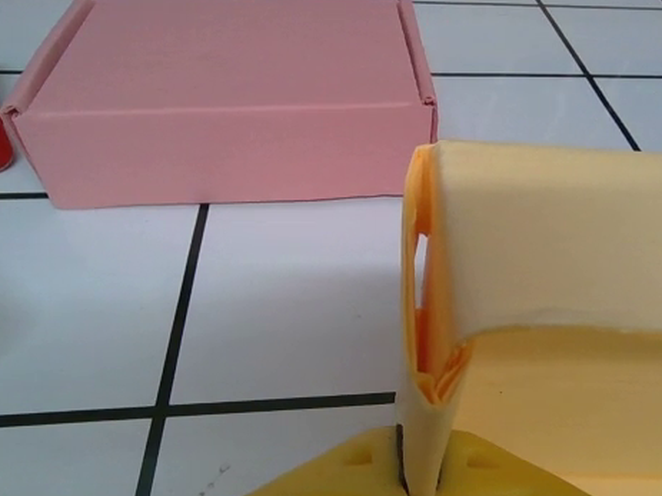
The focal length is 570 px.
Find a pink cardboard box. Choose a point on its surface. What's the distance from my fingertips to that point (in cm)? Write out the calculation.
Where the fingertips would meet: pixel (420, 463), depth ≈ 9.4 cm
Pink cardboard box: pixel (152, 100), depth ≈ 20.3 cm
Forward = object depth − fingertip depth = 20.3 − 9.4 = 10.9 cm
Right of the fingertips ≈ -9.5 cm
Down from the fingertips ≈ -9.1 cm
Distance = √(forward² + right² + down²) = √(10.9² + (-9.5)² + (-9.1)²) = 17.1 cm
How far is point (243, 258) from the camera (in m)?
0.208
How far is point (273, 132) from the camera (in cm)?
21.0
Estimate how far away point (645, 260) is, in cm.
6.6
